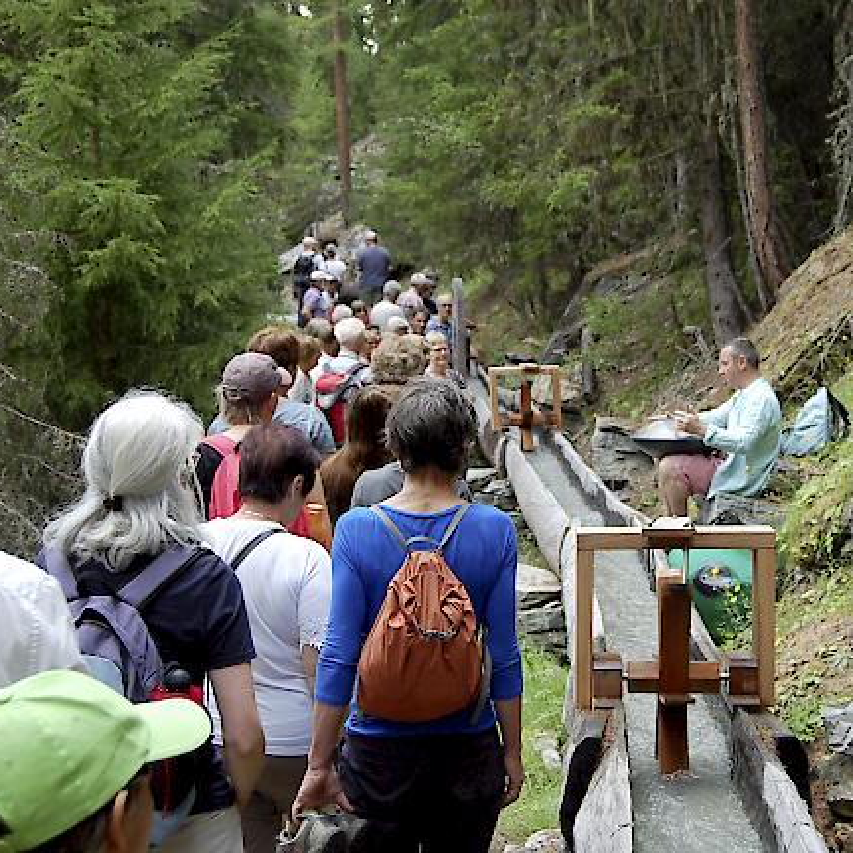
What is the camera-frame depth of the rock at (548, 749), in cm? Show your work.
Edge pixels: (542, 732), (550, 771)
Physical span across the line of sight: about 22.4 cm
Span in the image = sqrt((550 - 542)^2 + (771 - 732)^2) = 40 px
Focal length: about 1260 px
Distance = focal length * physical span / span in the image = 1260 * 22.4 / 40 = 705.6 cm
